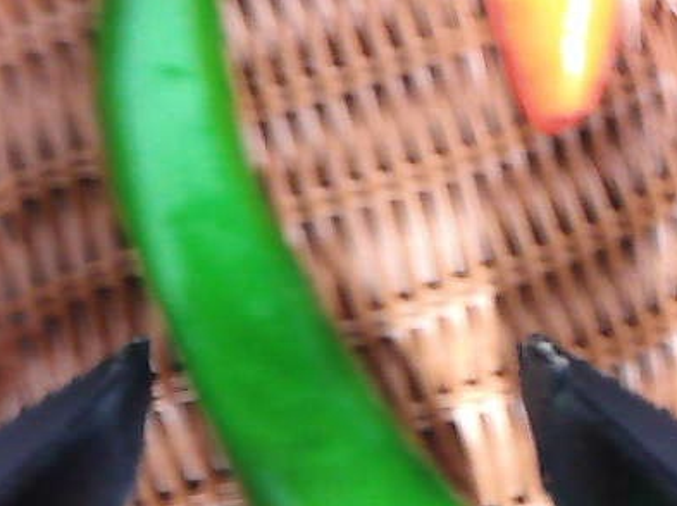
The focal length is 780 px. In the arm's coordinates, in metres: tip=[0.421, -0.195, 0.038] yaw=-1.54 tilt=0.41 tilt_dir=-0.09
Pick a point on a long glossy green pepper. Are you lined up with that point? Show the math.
Long glossy green pepper: at (228, 307)
Going straight down, the gripper lands at: (338, 364)
Error right in the picture ~ -0.017 m
Error up in the picture ~ 0.012 m
Picture right, in the arm's axes = (cos(yaw), sin(yaw)) = (cos(-1.54), sin(-1.54)) = (0.031, -1.000)
Picture up, in the arm's axes = (-sin(yaw), cos(yaw)) = (1.000, 0.031)
Move = error right * picture right + error up * picture up = -0.017 * (0.031, -1.000) + 0.012 * (1.000, 0.031) = (0.011, 0.017) m
New position = tip + move = (0.421, -0.195) + (0.011, 0.017) = (0.432, -0.178) m
Distance to move = sqrt(0.011**2 + 0.017**2) = 0.02025 m
Lined up (within 0.02 m)? 0.02025 >= 0.02, so no
